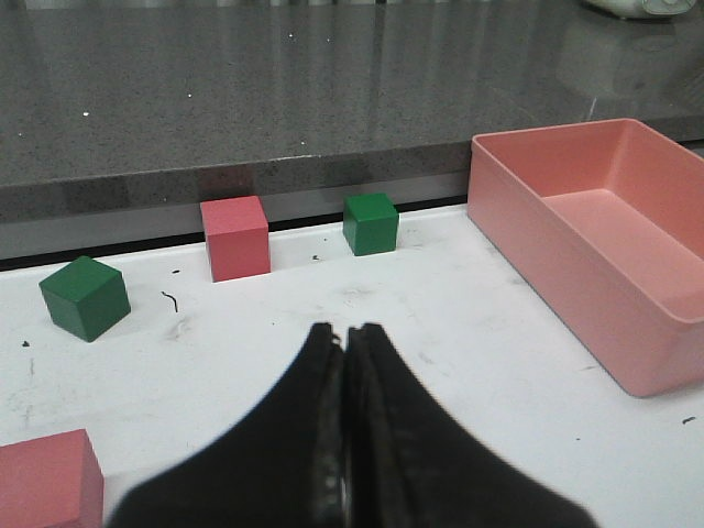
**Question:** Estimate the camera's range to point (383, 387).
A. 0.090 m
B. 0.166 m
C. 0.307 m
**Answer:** A

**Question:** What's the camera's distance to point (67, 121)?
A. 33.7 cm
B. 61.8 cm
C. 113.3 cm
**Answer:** B

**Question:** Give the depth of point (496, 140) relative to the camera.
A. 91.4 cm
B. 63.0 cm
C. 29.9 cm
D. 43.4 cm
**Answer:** B

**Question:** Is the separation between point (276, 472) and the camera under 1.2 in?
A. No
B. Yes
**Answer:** A

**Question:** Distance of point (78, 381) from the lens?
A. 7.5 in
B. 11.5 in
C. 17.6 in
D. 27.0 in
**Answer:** C

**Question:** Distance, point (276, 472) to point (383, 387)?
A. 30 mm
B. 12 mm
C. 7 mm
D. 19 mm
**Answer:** A

